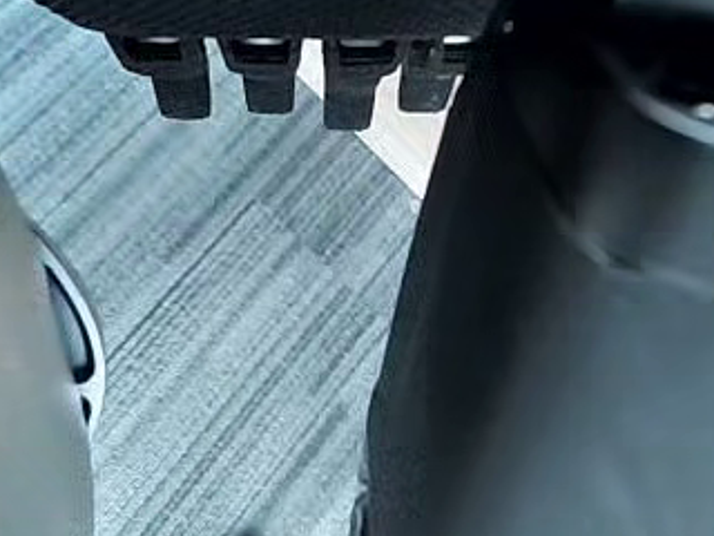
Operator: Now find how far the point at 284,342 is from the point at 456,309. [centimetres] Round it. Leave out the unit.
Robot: 57
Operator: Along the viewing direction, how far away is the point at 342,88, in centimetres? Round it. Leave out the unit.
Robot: 14
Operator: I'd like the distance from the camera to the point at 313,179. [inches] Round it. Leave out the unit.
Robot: 25
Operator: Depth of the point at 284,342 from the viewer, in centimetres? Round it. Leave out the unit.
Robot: 62
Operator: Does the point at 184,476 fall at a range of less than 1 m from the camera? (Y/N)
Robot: Y
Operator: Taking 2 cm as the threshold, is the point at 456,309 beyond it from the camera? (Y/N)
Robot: Y
